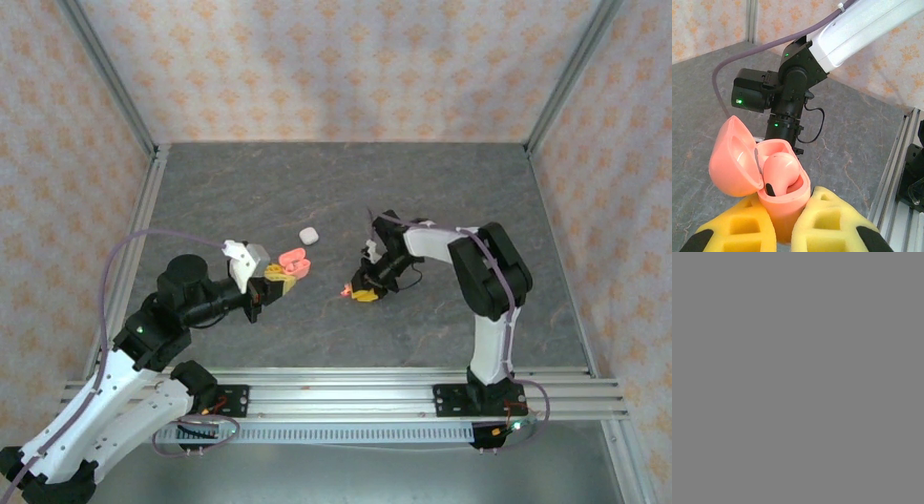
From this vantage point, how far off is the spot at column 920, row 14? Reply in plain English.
From the lens, the spot at column 920, row 14 is about 60.6cm away.
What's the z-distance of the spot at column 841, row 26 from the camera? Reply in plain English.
The distance between the lens and the spot at column 841, row 26 is 26.9cm.
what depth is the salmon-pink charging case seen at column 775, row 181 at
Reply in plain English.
The salmon-pink charging case seen at column 775, row 181 has a depth from the camera of 7.9cm.
